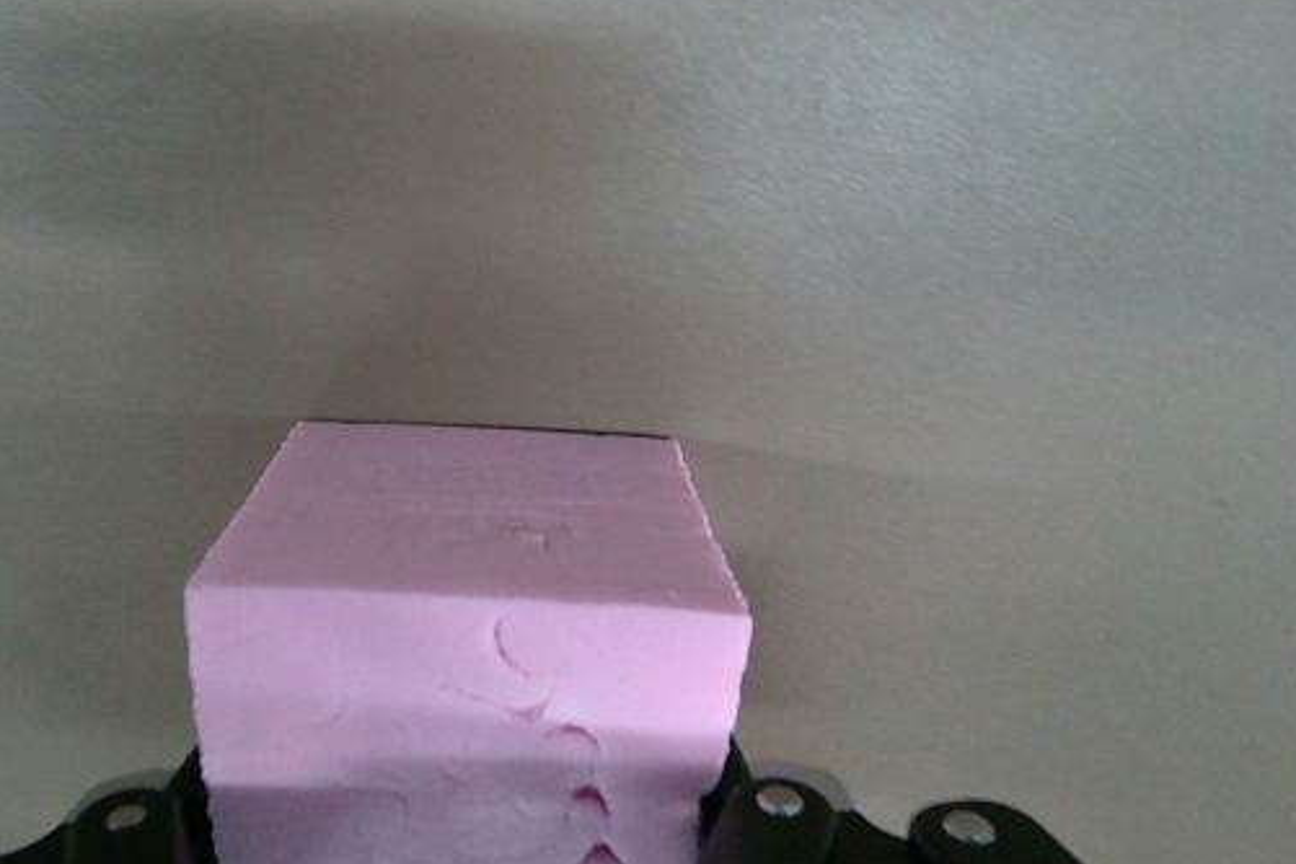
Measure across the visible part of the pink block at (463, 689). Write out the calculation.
Real span ~ 6.0 cm
Endpoints: (195, 689), (738, 689)
Apparent span = 738 - 195 = 543 px
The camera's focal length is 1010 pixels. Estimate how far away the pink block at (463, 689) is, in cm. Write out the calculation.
Distance = focal length * real span / apparent span = 1010 * 6.0 / 543 = 11.2 cm
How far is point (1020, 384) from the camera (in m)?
0.16
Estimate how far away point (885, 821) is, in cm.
18.2
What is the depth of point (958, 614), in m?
0.17
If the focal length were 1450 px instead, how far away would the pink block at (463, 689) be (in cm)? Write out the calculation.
Distance = focal length * real span / apparent span = 1450 * 6.0 / 543 = 16.0 cm
